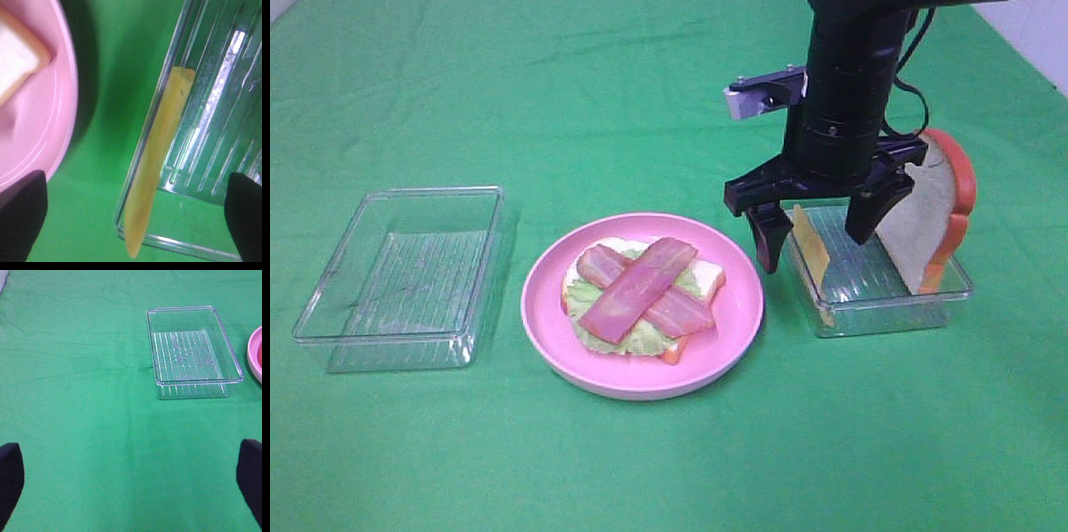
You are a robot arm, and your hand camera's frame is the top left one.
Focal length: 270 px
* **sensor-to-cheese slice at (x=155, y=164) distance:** 11.4 centimetres.
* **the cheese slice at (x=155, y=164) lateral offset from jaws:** 0.7 centimetres to the right.
